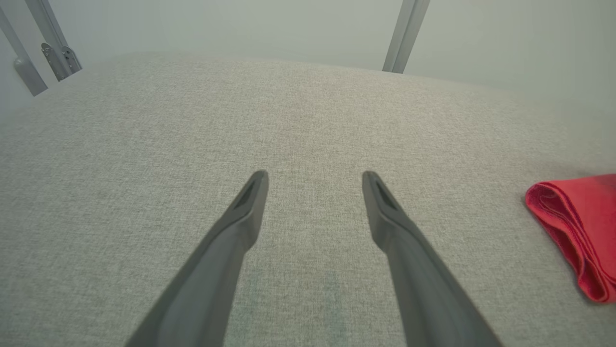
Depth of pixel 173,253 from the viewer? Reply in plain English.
Roughly 145 mm.

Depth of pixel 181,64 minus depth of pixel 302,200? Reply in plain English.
About 138 mm.

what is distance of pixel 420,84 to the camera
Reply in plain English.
355 mm.

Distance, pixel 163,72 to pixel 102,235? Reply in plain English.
About 231 mm.

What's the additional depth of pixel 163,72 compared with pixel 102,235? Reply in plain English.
My estimate is 151 mm.

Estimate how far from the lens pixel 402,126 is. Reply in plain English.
261 mm or so.

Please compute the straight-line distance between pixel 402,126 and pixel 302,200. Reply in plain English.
Approximately 154 mm.

